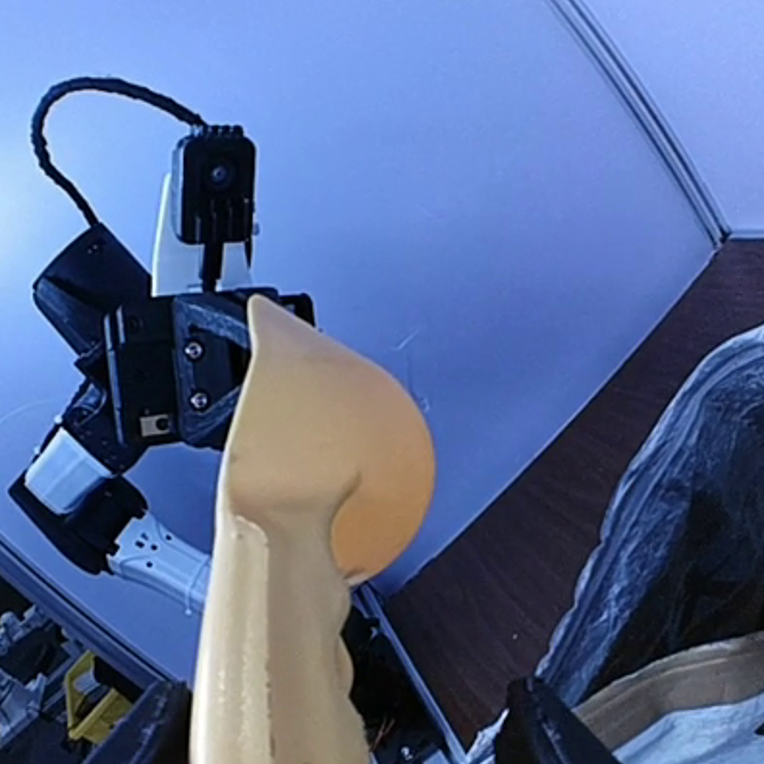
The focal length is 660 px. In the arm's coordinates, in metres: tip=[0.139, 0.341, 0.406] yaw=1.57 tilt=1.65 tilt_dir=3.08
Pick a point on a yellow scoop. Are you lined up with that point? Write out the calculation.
Yellow scoop: at (328, 458)
Where the gripper would land if lowered vertically: (346, 712)
Error right in the picture ≈ 0.012 m, after correcting for the viewing angle (in raw pixels, the point is left of the landing spot)
Error up in the picture ≈ 0.046 m
Picture right, in the arm's axes = (cos(yaw), sin(yaw)) = (cos(1.57), sin(1.57)) = (0.001, 1.000)
Picture up, in the arm's axes = (-sin(yaw), cos(yaw)) = (-1.000, 0.001)
Move = error right × picture right + error up × picture up = 0.012 × (0.001, 1.000) + 0.046 × (-1.000, 0.001) = (-0.046, 0.012) m
Goal = tip + move = (0.139, 0.341) + (-0.046, 0.012) = (0.093, 0.353) m
Distance to move = √((-0.046)² + 0.012²) = 0.048 m
Lined up (within 0.02 m)? 0.048 ≥ 0.02, so no
